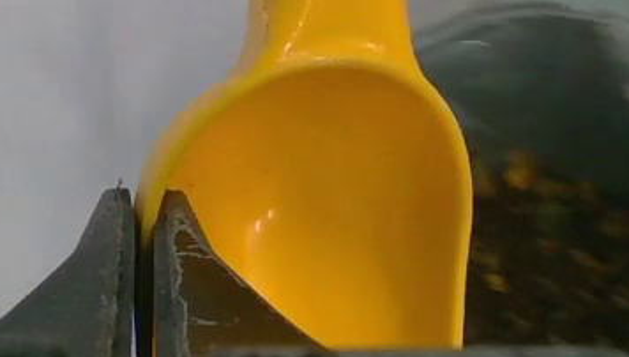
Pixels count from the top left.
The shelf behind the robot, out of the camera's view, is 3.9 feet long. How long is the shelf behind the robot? 3.9 feet
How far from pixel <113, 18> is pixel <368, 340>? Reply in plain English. The actual distance between pixel <368, 340> and pixel <113, 18> is close to 43.9cm.
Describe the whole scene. A bright yellow scoop fills the middle of the view, with dark gripper fingers at its lower left edge. On the right, blurry in the background, is what looks like a clear container holding dark brown bits. The surface on the left is plain and pale.
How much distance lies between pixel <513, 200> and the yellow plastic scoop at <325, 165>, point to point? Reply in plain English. The yellow plastic scoop at <325, 165> lies at a distance from pixel <513, 200> of about 28.0cm.
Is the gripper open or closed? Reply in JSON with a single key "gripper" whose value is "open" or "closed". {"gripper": "closed"}
